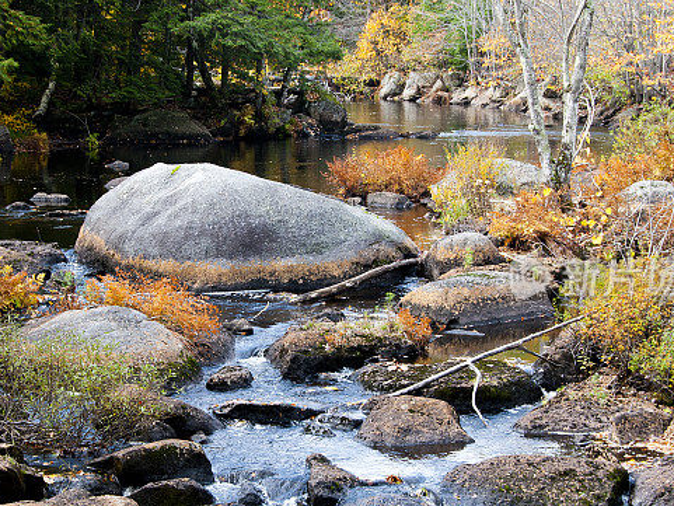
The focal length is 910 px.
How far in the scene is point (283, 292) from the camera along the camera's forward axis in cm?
1421

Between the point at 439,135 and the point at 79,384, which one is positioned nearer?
the point at 79,384

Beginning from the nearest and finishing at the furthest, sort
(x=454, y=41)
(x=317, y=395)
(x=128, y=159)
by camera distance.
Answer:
1. (x=317, y=395)
2. (x=128, y=159)
3. (x=454, y=41)

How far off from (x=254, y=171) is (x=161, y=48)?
13.6 m

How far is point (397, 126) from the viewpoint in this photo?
1543 inches

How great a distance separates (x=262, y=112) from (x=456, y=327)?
85.5 feet

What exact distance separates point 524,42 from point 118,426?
11151 millimetres

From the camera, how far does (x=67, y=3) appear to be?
3333cm

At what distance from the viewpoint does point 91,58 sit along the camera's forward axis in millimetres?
35600

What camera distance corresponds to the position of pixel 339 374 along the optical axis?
10954mm

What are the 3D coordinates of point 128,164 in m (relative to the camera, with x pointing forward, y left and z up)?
(28.55, 6.64, 2.81)

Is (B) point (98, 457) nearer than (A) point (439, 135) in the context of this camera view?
Yes

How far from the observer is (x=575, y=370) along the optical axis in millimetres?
10567

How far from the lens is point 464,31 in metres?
47.8

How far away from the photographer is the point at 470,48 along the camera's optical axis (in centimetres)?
5111

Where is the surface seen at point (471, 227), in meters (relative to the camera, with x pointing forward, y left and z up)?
(18.60, -2.69, 0.50)

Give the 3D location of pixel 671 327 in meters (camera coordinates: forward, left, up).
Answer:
(10.12, -3.59, -0.81)

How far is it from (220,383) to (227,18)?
24.5 m

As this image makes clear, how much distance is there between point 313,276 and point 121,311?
4.07 metres

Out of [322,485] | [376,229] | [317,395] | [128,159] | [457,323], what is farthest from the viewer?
[128,159]

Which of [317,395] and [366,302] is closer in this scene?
[317,395]

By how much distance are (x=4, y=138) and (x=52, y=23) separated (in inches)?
238

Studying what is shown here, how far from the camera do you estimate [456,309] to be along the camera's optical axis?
1289cm
